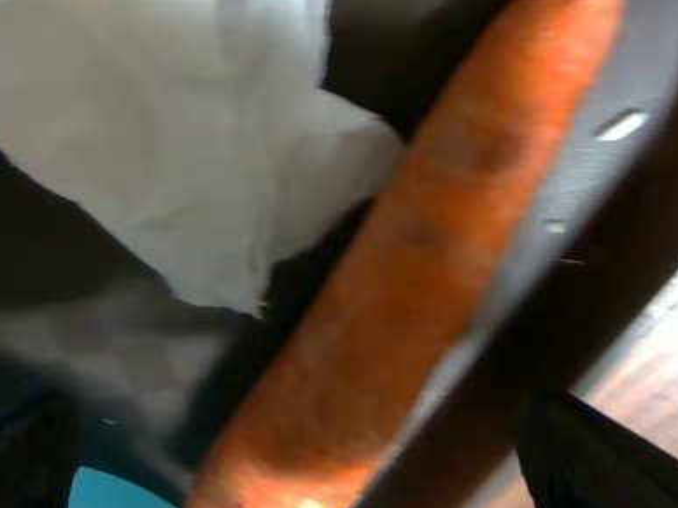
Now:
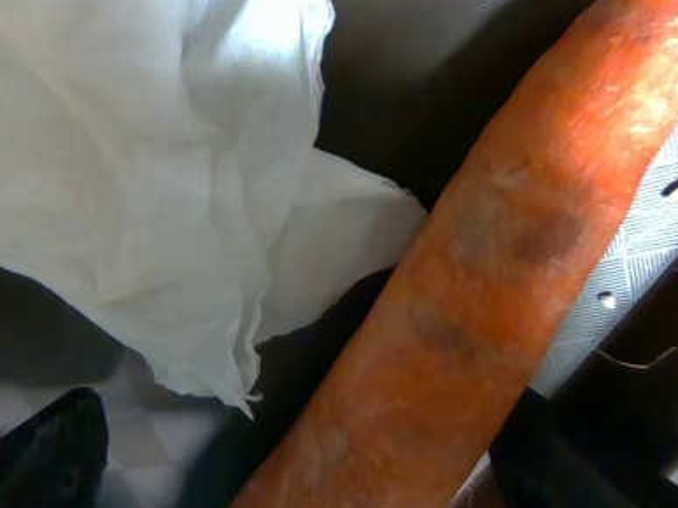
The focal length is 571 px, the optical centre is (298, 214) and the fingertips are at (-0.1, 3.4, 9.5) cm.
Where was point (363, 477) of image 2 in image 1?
[354, 358]
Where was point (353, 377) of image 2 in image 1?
[347, 278]
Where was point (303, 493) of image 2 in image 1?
[304, 378]
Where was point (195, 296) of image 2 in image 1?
[217, 212]
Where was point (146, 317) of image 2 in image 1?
[171, 237]
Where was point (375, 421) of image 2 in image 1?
[364, 311]
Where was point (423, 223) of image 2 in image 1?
[403, 153]
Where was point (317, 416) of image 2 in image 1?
[315, 317]
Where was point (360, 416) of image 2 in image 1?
[352, 308]
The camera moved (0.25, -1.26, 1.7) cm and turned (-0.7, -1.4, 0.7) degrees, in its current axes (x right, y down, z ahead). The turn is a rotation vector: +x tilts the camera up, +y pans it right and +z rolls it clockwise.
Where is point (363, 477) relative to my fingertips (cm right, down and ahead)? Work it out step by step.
In image 1: (354, 358)
Lens distortion: small
With the camera's turn undone = (354, 358) rotated by (0.7, 1.4, -0.7) degrees = (370, 350)
Disparity in y = 350 - 477 = -127 px
Pixels from centre = 350 - 214 = 136 px
Depth = (focal length × move down - pixels from centre × move ahead) / disparity = (571 × (-1.26) - 136 × 1.7) / (-127) = (-719.46 - 231.2) / (-127) = -950.66 / (-127) = 7.5 cm
Right of the camera = (x - centre x) × depth / focal length = (363 - 298) × 7.5 / 571 = 0.9 cm
Down from the camera = (y - centre y) × depth / focal length = (477 - 214) × 7.5 / 571 = 3.5 cm
Offset = (right, down, depth) - fingertips = (0.9, 3.5, 7.5) - (-0.1, 3.4, 9.5) = (1.0, 0.1, -2.0) cm
Would the fingertips close on that exact spot? yes
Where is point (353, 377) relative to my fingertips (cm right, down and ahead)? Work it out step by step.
In image 1: (347, 278)
Lens distortion: small
With the camera's turn undone = (347, 278) rotated by (0.7, 1.4, -0.7) degrees = (362, 270)
Disparity in y = 270 - 377 = -107 px
Pixels from centre = 270 - 214 = 56 px
Depth = (focal length × move down - pixels from centre × move ahead) / disparity = (571 × (-1.26) - 56 × 1.7) / (-107) = (-719.46 - 95.2) / (-107) = -814.66 / (-107) = 7.6 cm
Right of the camera = (x - centre x) × depth / focal length = (353 - 298) × 7.6 / 571 = 0.7 cm
Down from the camera = (y - centre y) × depth / focal length = (377 - 214) × 7.6 / 571 = 2.2 cm
Offset = (right, down, depth) - fingertips = (0.7, 2.2, 7.6) - (-0.1, 3.4, 9.5) = (0.8, -1.2, -1.9) cm
Would the fingertips close on that exact spot? no
